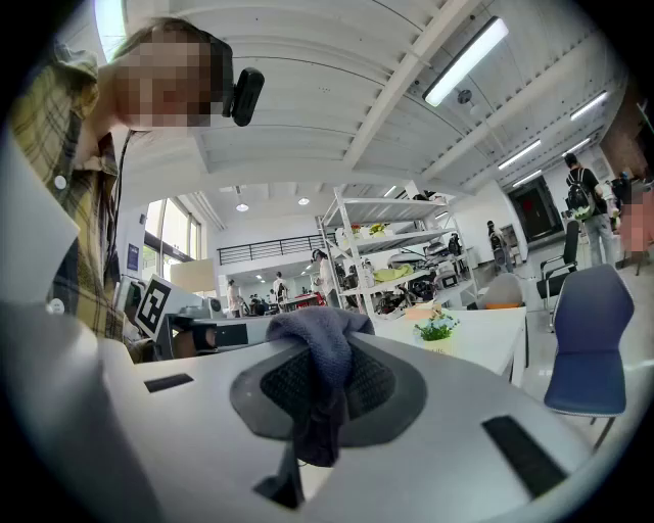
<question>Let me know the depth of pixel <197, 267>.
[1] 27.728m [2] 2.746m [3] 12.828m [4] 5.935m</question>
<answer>[2] 2.746m</answer>
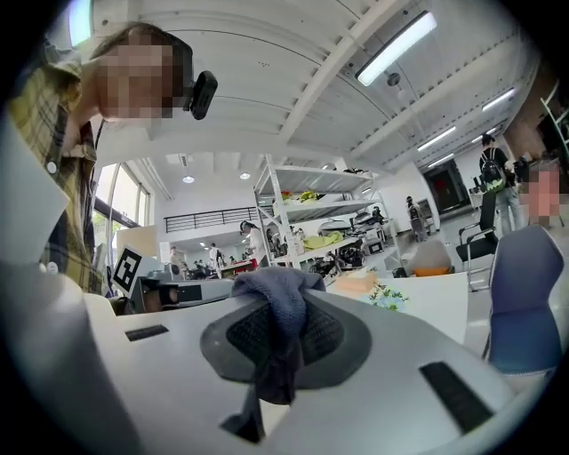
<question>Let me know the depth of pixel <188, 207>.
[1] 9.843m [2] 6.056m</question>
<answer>[2] 6.056m</answer>
